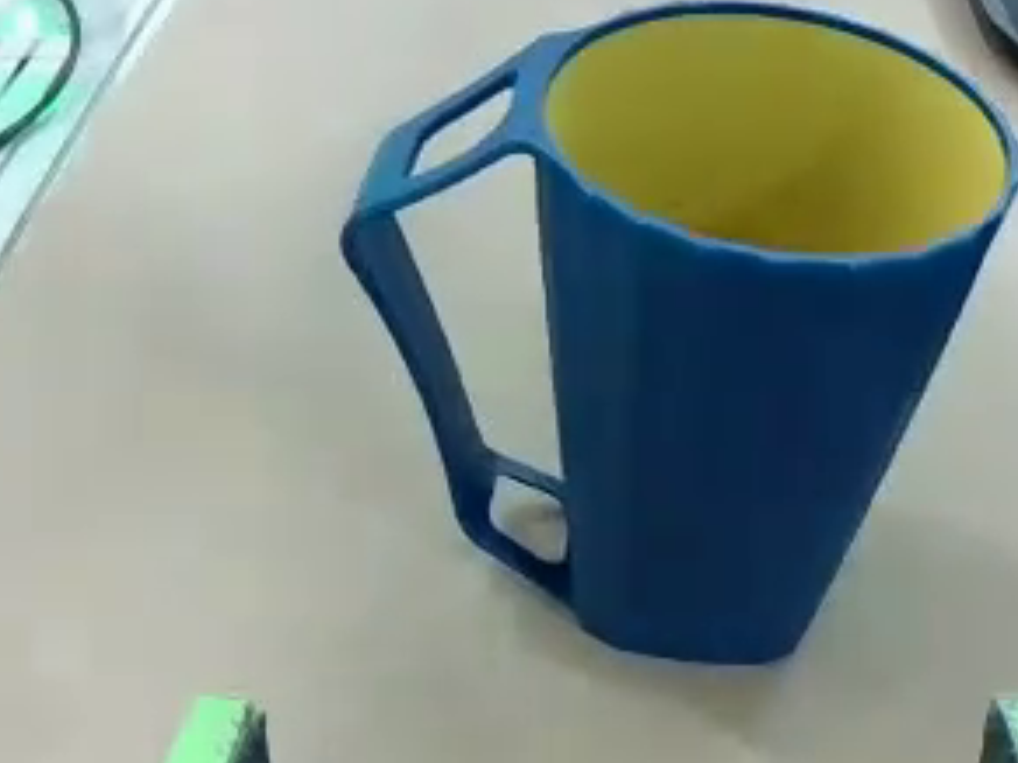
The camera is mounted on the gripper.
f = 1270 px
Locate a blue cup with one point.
<736, 372>

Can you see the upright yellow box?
Nope.

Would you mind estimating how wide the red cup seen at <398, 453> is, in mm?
I don't see a red cup.

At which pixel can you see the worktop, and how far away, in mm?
<159, 372>, 305 mm

